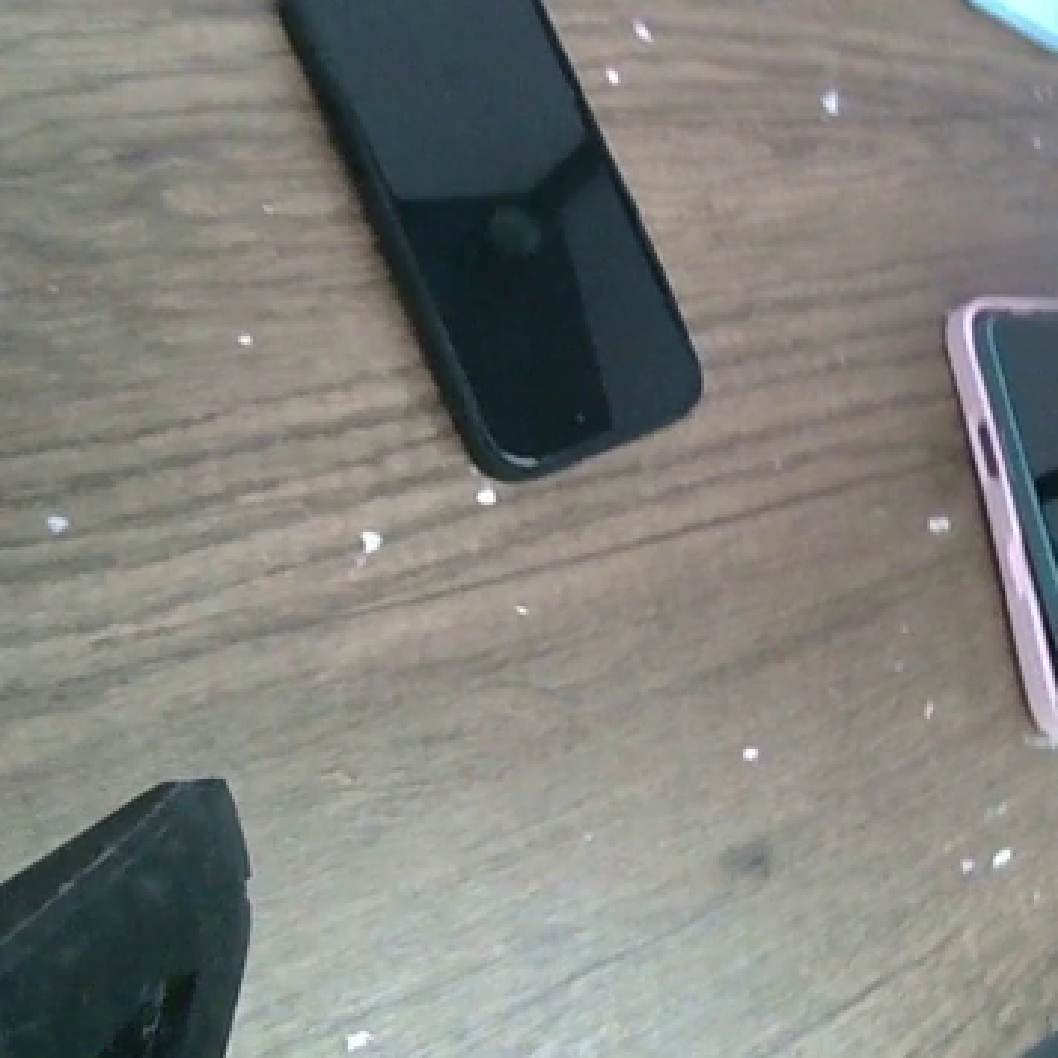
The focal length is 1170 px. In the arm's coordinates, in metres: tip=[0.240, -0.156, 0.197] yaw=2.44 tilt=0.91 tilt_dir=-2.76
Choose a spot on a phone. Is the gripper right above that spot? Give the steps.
Phone: at (539, 298)
Spot straight below the gripper: (221, 840)
Gap right in the image ≈ 0.065 m
Gap up in the image ≈ 0.136 m
Image right, in the arm's axes = (cos(yaw), sin(yaw)) = (cos(2.44), sin(2.44)) = (-0.764, 0.645)
Image up, in the arm's axes = (-sin(yaw), cos(yaw)) = (-0.645, -0.764)
Move = gap right · image right + gap up · image up = 0.065 · (-0.764, 0.645) + 0.136 · (-0.645, -0.764) = (-0.137, -0.062) m
Target = tip + move = (0.240, -0.156) + (-0.137, -0.062) = (0.103, -0.218) m
Length of the move = √((-0.137)² + (-0.062)²) = 0.150 m
Lined up (within 0.02 m)? 0.150 ≥ 0.02, so no
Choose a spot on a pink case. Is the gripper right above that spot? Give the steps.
Pink case: at (973, 396)
Spot straight below the gripper: (221, 840)
Gap right in the image ≈ 0.230 m
Gap up in the image ≈ 0.140 m
Image right, in the arm's axes = (cos(yaw), sin(yaw)) = (cos(2.44), sin(2.44)) = (-0.764, 0.645)
Image up, in the arm's axes = (-sin(yaw), cos(yaw)) = (-0.645, -0.764)
Move = gap right · image right + gap up · image up = 0.230 · (-0.764, 0.645) + 0.140 · (-0.645, -0.764) = (-0.266, 0.041) m
Target = tip + move = (0.240, -0.156) + (-0.266, 0.041) = (-0.026, -0.115) m
Length of the move = √((-0.266)² + 0.041²) = 0.269 m
Lined up (within 0.02 m)? 0.269 ≥ 0.02, so no
